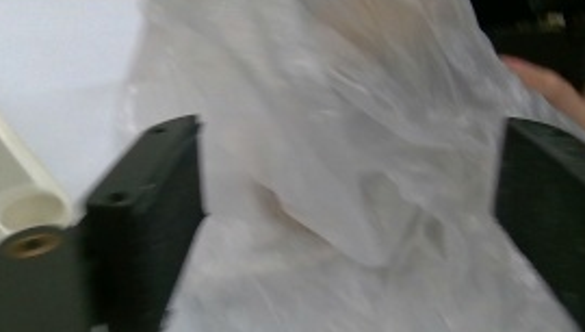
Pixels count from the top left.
The camera sees the spot at (x=245, y=259) at a depth of 224 mm.
Measured from the camera, the spot at (x=113, y=148) is 272 mm away.
In this image, the tray seen at (x=29, y=207) is behind the spot at (x=154, y=179) by roughly 49 mm.
The distance between the lens and the spot at (x=1, y=200) is 123 mm.
The spot at (x=74, y=192) has a depth from the camera of 240 mm.
